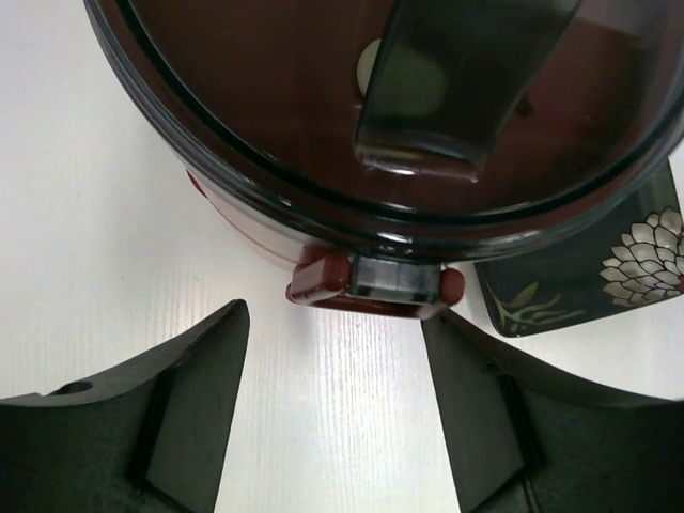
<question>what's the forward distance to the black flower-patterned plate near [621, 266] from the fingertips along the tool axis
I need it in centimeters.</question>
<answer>Roughly 14.3 cm.</answer>
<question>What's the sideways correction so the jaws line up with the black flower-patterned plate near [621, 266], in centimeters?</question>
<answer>My estimate is 23.7 cm right.</answer>
